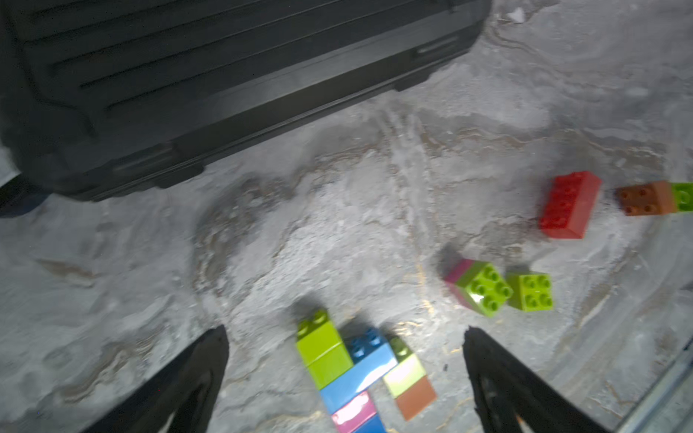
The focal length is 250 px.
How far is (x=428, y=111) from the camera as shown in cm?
26.3

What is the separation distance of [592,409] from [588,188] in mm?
212

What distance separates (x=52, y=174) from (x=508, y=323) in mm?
382

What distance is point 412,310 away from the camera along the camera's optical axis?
0.810ft

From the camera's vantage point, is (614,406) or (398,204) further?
(614,406)

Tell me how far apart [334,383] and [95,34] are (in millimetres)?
277

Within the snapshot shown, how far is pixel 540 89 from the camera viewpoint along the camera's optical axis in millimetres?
284

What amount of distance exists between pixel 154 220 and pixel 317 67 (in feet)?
0.61

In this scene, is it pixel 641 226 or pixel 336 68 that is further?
pixel 641 226

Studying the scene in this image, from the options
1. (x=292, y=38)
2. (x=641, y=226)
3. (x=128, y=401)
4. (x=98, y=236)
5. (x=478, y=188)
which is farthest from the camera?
(x=641, y=226)

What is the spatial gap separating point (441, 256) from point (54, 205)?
1.147 feet

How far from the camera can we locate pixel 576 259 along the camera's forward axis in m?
0.28

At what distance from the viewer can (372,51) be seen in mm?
181

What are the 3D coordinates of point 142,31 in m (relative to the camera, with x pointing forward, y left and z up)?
(0.155, 0.133, 0.113)

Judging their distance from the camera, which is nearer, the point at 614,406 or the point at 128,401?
the point at 128,401

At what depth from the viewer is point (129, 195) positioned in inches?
8.58

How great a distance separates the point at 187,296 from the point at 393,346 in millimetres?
186

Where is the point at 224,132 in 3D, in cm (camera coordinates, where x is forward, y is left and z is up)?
(18.1, 9.0, 5.9)

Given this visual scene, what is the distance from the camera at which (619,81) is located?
0.30 m

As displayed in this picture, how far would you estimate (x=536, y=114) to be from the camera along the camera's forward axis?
0.922 feet

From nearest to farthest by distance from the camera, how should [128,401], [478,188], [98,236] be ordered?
[128,401]
[98,236]
[478,188]

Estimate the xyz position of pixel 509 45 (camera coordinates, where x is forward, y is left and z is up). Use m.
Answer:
(0.283, -0.191, 0.188)

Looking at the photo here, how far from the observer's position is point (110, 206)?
0.21 metres
